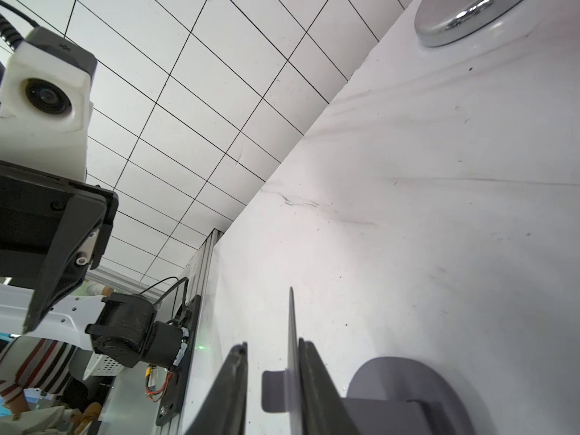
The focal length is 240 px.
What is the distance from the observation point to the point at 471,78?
0.773 feet

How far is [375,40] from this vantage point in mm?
498

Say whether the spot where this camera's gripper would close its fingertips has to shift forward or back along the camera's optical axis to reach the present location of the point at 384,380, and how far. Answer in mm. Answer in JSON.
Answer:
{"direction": "forward", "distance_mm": 73}

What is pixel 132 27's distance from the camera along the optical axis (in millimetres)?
411

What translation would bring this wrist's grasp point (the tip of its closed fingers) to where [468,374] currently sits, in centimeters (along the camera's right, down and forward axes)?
(10.2, 2.8, 4.4)

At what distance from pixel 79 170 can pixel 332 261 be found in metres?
0.233

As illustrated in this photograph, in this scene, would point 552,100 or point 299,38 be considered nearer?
point 552,100

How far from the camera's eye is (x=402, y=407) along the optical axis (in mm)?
142

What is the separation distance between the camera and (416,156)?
0.242 m

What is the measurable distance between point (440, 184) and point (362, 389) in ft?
0.519

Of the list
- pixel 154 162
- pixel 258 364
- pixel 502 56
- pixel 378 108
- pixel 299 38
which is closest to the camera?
pixel 502 56

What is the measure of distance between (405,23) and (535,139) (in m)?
0.313

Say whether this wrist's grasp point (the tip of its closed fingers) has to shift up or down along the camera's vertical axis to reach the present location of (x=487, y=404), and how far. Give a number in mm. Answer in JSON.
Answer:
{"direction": "down", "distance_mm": 35}

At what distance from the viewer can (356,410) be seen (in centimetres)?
13.0

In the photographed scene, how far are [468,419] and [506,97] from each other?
0.683 ft

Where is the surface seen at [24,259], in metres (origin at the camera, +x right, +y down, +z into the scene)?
(-0.174, 0.026, 0.145)

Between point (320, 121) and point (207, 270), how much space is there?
39.0 cm

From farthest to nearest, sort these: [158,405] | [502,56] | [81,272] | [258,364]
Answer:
[158,405], [258,364], [502,56], [81,272]

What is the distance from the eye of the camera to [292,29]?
1.522 feet

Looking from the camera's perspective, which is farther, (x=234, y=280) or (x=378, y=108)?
(x=234, y=280)

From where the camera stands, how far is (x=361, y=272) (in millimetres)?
225

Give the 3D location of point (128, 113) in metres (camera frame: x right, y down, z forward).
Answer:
(-0.334, -0.200, 0.476)

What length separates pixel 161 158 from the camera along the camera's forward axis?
536mm

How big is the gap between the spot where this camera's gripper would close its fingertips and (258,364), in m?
0.208

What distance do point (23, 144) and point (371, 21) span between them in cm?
56.0

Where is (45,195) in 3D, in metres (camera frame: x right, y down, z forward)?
(-0.159, -0.013, 0.145)

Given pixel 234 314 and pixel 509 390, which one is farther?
pixel 234 314
